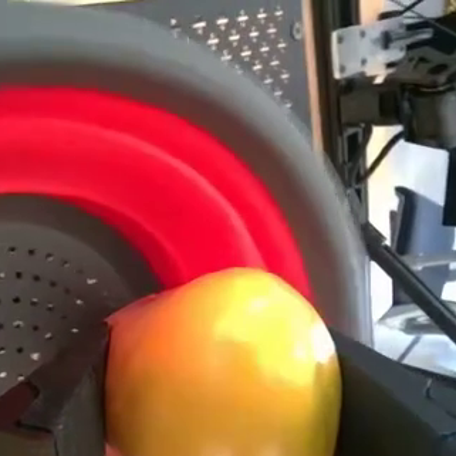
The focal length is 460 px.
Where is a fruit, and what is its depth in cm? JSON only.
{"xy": [222, 372], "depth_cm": 7.5}
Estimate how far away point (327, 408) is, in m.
0.080
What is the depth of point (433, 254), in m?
1.487
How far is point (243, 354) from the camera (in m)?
0.076
